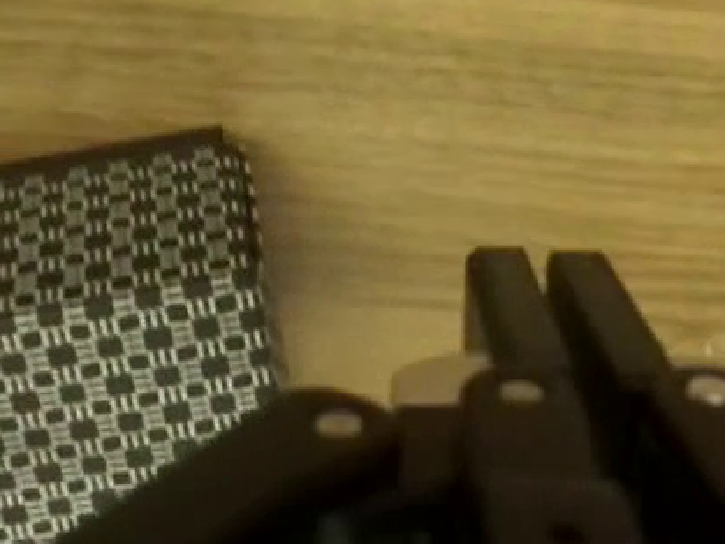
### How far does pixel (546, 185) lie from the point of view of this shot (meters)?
About 0.295 meters from the camera.

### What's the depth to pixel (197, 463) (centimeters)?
Somewhere near 11.5 centimeters.

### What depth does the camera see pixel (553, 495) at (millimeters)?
It's 105 millimeters away.

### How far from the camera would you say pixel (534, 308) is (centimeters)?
15.0 centimeters or so.

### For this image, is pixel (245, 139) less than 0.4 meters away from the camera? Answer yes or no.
Yes.

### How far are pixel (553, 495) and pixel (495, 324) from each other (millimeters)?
They're about 43 millimeters apart.

